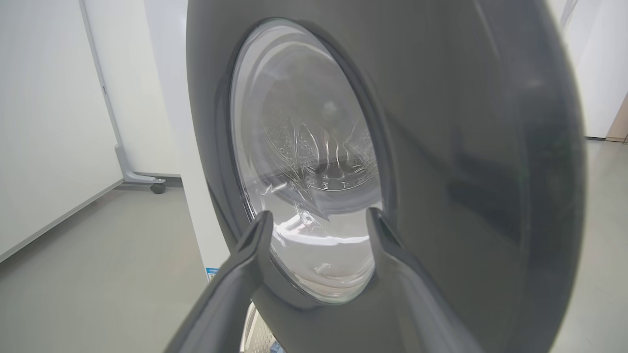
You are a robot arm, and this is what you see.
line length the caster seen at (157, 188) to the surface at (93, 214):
0.252 meters
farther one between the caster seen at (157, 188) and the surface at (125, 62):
The caster seen at (157, 188)
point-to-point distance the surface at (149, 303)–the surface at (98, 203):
0.688 meters
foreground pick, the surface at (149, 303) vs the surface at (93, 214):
The surface at (149, 303)
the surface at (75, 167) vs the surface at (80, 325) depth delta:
0.272 meters
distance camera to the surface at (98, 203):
1.024 meters
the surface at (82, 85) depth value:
0.810 meters
